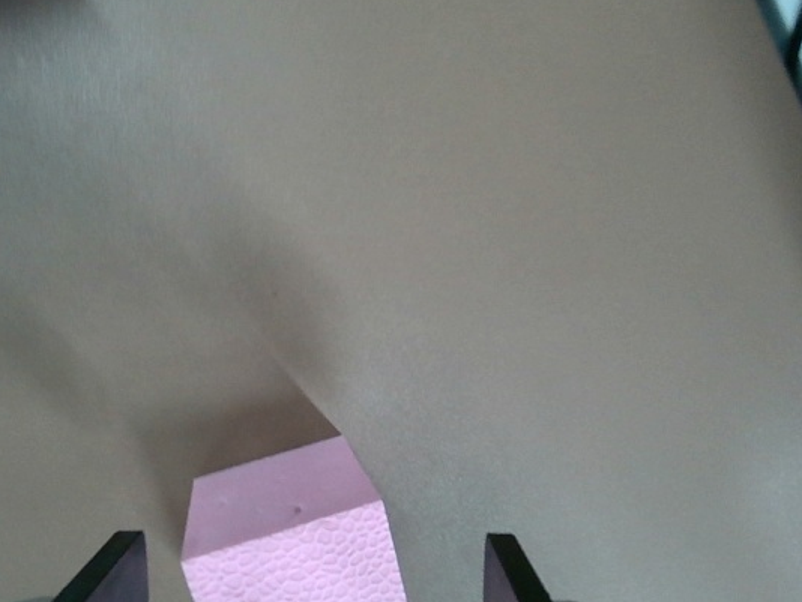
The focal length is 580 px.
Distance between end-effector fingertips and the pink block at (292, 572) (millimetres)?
11
